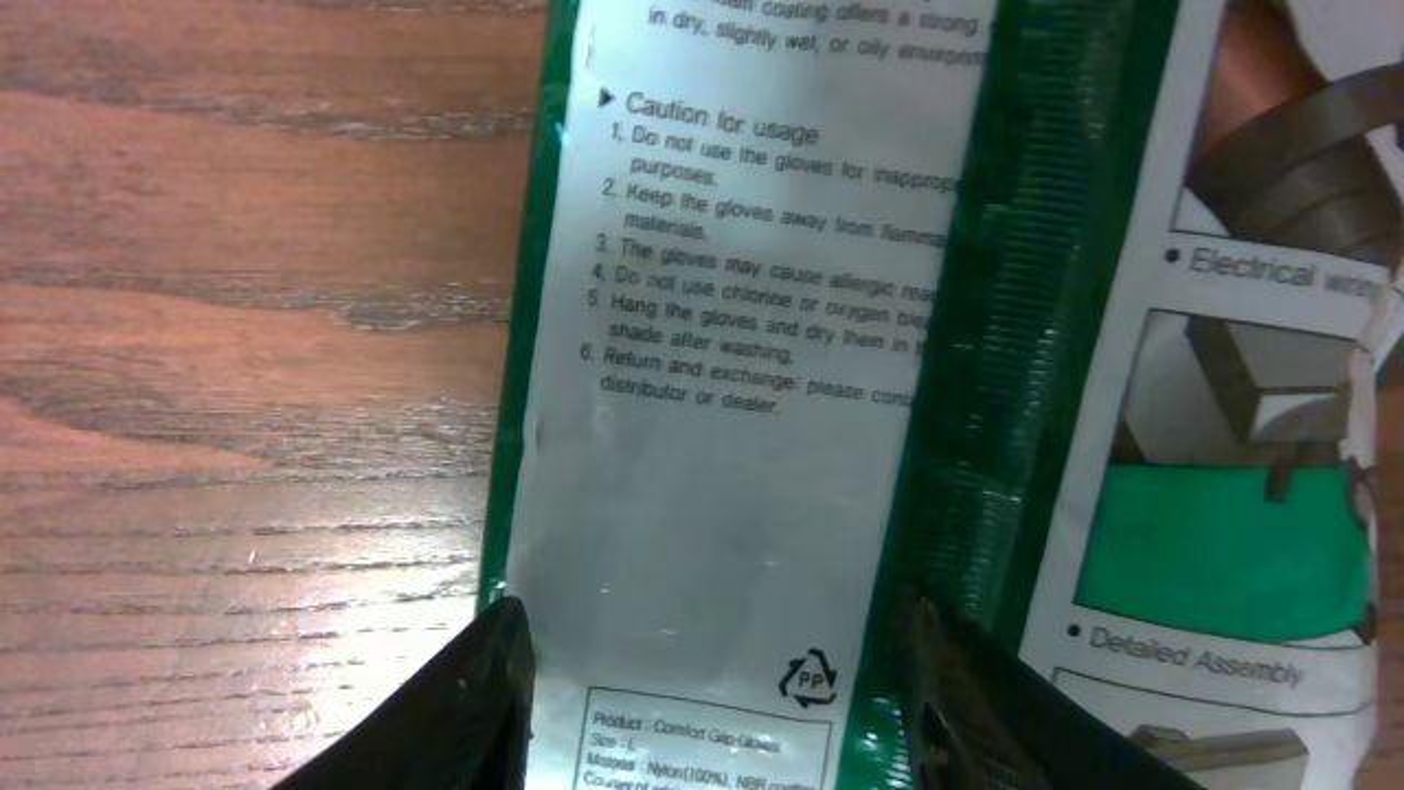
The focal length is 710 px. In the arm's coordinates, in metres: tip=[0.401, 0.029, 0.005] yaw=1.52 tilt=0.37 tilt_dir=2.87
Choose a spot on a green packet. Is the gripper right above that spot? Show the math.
Green packet: pixel (725, 442)
Spot straight below the gripper: (693, 652)
Error right in the picture: about 0.004 m
Error up in the picture: about 0.028 m
Picture right, in the arm's axes = (cos(yaw), sin(yaw)) = (cos(1.52), sin(1.52)) = (0.051, 0.999)
Picture up, in the arm's axes = (-sin(yaw), cos(yaw)) = (-0.999, 0.051)
Move = error right * picture right + error up * picture up = 0.004 * (0.051, 0.999) + 0.028 * (-0.999, 0.051) = (-0.028, 0.005) m
Goal = tip + move = (0.401, 0.029) + (-0.028, 0.005) = (0.373, 0.034) m
Distance to move = sqrt((-0.028)^2 + 0.005^2) = 0.028 m
Lined up (within 0.02 m)? 0.028 >= 0.02, so no
